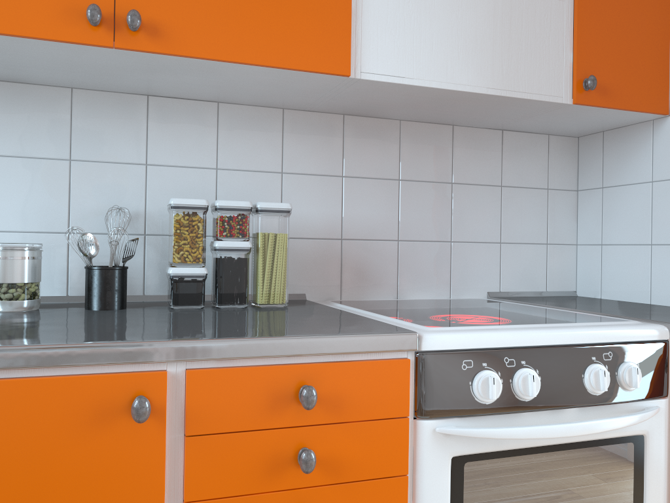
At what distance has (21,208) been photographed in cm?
144

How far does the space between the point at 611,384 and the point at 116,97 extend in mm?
1350

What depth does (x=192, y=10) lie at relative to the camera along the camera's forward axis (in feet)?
4.03

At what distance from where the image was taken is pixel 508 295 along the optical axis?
191 cm

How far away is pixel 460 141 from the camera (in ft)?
6.08

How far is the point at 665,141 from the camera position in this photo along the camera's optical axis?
1682 mm

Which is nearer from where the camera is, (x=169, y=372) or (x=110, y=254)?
(x=169, y=372)

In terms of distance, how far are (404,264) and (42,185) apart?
104 cm

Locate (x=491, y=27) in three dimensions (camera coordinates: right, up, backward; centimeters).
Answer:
(44, 56, -148)

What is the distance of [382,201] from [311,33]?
61cm

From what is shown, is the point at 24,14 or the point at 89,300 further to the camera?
the point at 89,300

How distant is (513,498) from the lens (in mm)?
1122

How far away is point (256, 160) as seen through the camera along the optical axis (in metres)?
1.64

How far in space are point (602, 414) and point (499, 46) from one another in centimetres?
92

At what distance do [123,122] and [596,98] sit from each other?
1.27 meters

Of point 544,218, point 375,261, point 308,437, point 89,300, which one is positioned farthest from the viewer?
point 544,218

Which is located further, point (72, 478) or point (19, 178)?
point (19, 178)

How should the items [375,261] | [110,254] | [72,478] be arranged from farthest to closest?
[375,261] → [110,254] → [72,478]

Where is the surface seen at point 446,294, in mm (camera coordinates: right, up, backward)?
(409, -156, -1839)

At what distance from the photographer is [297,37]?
4.27ft

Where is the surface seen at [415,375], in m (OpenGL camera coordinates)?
(0.18, -0.24, -1.06)

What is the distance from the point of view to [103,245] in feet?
4.94

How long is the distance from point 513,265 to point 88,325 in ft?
4.51
